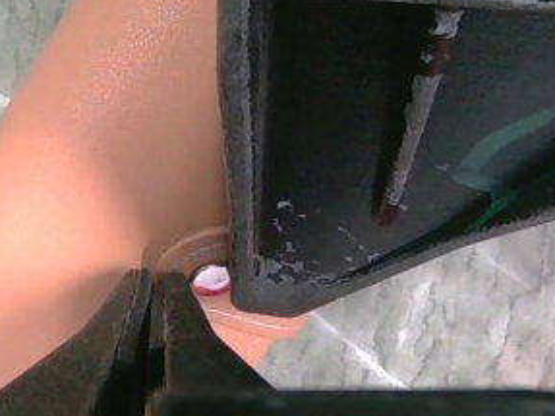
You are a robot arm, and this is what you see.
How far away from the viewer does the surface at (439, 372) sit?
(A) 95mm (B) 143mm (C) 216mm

C

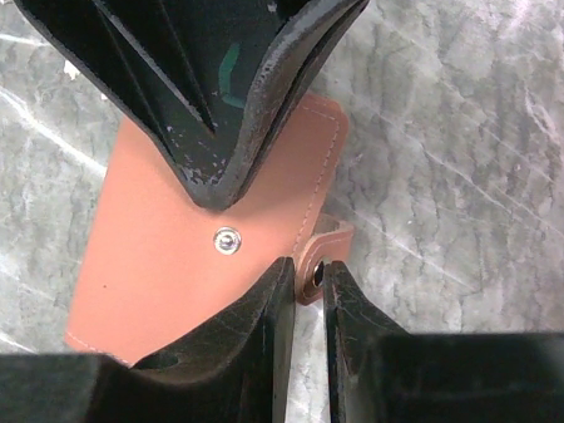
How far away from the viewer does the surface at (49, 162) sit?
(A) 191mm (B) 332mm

A

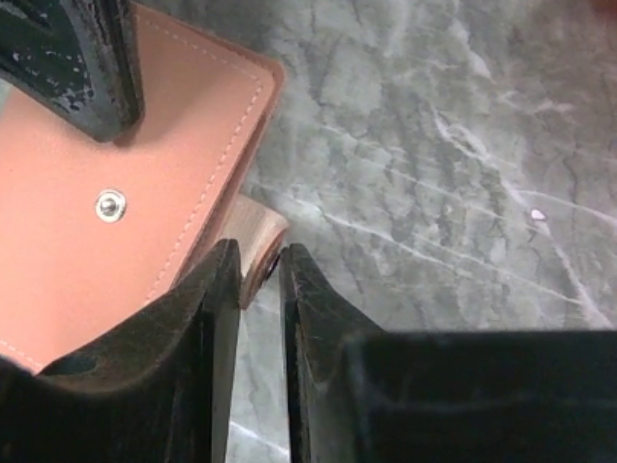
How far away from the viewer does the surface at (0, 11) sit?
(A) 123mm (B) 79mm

A

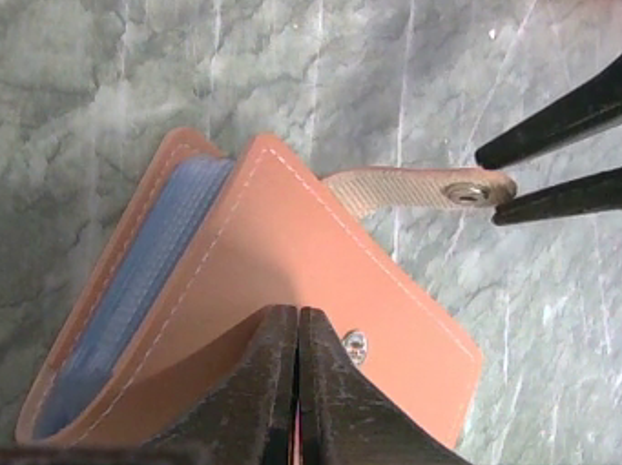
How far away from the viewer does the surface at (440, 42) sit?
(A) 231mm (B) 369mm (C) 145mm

A

